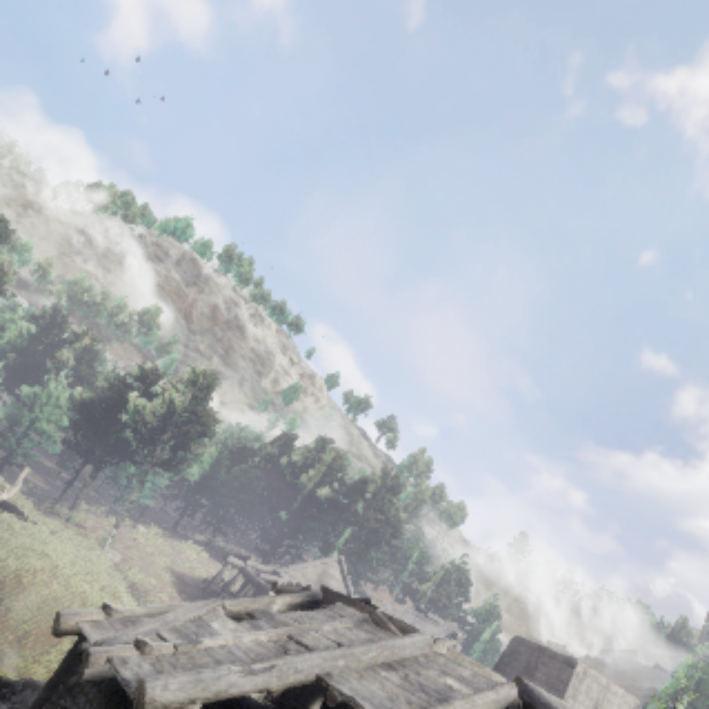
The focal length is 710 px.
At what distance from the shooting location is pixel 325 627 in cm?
1530

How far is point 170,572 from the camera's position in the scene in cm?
5144

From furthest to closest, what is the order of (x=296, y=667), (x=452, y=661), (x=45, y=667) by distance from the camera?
1. (x=45, y=667)
2. (x=452, y=661)
3. (x=296, y=667)

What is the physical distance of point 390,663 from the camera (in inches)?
532

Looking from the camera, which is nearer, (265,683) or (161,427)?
(265,683)

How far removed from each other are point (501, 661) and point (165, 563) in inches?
1098

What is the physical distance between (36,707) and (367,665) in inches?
283

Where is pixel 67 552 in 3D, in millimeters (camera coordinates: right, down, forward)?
(-12765, 9031, 31729)

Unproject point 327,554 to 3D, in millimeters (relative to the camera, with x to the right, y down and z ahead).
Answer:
(-2544, 19974, 68504)

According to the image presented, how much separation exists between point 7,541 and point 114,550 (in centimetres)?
2004

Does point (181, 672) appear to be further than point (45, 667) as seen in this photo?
No

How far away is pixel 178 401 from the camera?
5170cm

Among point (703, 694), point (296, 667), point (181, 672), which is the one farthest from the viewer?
point (703, 694)

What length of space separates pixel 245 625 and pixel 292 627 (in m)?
1.15

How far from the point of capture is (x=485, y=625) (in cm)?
7100

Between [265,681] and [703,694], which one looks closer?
[265,681]

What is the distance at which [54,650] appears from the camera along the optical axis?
2678 centimetres

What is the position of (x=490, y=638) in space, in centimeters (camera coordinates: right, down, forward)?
(1385, 2934, 6997)

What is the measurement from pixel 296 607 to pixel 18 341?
54695 mm

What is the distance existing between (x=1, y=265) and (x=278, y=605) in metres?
50.0

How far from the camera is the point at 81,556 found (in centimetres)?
3224

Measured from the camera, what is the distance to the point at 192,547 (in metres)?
63.2

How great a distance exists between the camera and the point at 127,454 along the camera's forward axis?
52.4 metres
